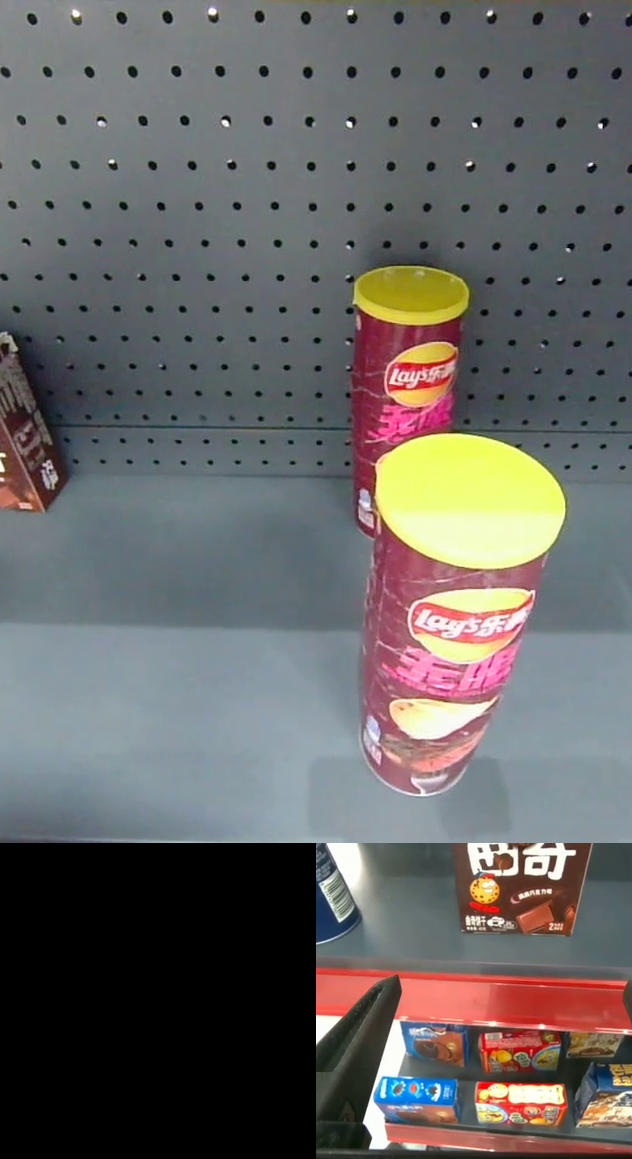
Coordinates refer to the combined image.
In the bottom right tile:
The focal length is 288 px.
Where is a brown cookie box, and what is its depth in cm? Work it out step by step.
Position in the image: (522, 887)
Edges: (456, 889), (581, 889)
Size in the image = 581 - 456 = 125 px
Real size ≈ 8.9 cm
Depth = focal length · real size / size in the image = 288 · 8.9 / 125 = 20.5 cm
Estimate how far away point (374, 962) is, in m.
0.221
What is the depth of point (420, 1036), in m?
0.555
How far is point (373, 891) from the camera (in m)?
0.289
